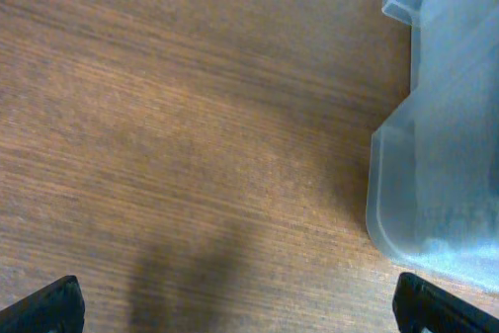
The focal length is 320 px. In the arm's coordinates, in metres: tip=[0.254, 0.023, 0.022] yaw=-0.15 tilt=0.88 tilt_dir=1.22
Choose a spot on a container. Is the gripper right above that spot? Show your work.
Container: pixel (460, 212)
Spot straight below the gripper: (216, 297)
Error right in the picture ≈ 0.078 m
Error up in the picture ≈ 0.028 m
Picture right, in the arm's axes = (cos(yaw), sin(yaw)) = (cos(-0.15), sin(-0.15)) = (0.989, -0.149)
Picture up, in the arm's axes = (-sin(yaw), cos(yaw)) = (0.149, 0.989)
Move = error right · picture right + error up · picture up = 0.078 · (0.989, -0.149) + 0.028 · (0.149, 0.989) = (0.081, 0.016) m
Goal = tip + move = (0.254, 0.023) + (0.081, 0.016) = (0.335, 0.039) m
Distance to move = √(0.081² + 0.016²) = 0.083 m
Lined up (within 0.02 m)? 0.083 ≥ 0.02, so no
